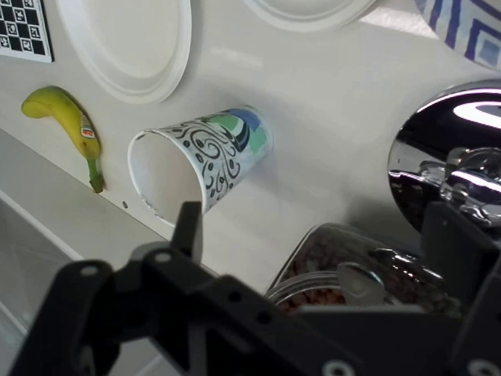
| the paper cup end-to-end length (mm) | 132 |
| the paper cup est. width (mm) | 69 |
